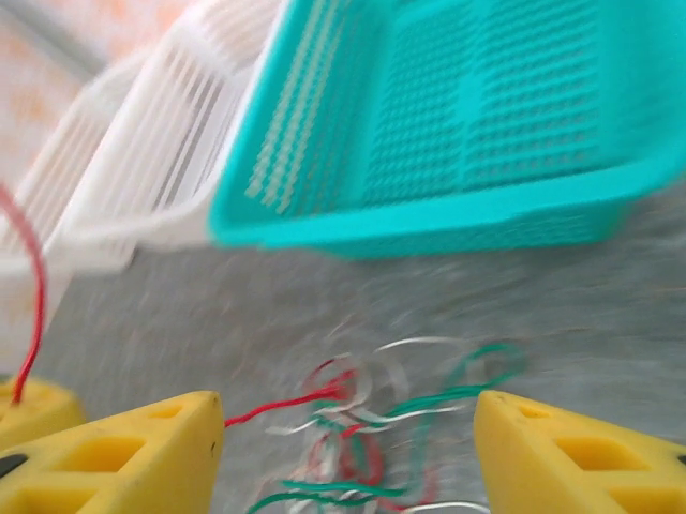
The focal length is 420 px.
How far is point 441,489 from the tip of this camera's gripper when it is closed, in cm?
16.8

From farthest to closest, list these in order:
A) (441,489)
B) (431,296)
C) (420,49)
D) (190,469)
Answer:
(420,49)
(431,296)
(441,489)
(190,469)

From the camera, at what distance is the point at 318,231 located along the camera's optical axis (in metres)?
0.21

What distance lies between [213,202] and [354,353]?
0.14m

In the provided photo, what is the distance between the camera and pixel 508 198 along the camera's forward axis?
15.8 centimetres

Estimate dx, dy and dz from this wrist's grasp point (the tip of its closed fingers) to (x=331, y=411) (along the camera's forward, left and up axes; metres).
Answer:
(0.190, 0.011, -0.072)

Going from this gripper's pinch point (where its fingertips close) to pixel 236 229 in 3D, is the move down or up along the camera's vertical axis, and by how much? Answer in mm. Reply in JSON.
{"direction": "up", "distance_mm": 49}

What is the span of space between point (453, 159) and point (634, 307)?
0.16 meters

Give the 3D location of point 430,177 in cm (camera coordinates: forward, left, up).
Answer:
(32.1, -6.3, 5.8)

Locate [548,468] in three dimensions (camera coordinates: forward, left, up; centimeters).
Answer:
(6.2, -3.0, -3.2)

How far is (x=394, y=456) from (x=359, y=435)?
28mm

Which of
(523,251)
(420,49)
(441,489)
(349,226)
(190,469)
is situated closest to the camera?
(190,469)

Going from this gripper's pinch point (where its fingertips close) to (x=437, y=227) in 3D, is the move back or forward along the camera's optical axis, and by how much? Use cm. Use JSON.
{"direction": "forward", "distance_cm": 7.8}

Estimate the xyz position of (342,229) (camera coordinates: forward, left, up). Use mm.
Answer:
(201, 2, 11)

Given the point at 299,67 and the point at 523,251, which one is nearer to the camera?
the point at 523,251

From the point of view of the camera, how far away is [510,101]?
1.014ft

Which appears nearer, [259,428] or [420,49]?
[259,428]

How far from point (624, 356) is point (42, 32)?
87.2cm

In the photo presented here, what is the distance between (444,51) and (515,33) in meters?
0.06

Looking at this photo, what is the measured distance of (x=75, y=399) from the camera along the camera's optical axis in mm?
170

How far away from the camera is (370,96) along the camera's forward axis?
0.39 metres

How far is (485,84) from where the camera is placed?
1.085 ft

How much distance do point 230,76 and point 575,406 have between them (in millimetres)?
580

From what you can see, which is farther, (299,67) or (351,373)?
(299,67)

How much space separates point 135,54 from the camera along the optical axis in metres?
0.61

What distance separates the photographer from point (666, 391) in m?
0.19

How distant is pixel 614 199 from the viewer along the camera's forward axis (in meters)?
0.14
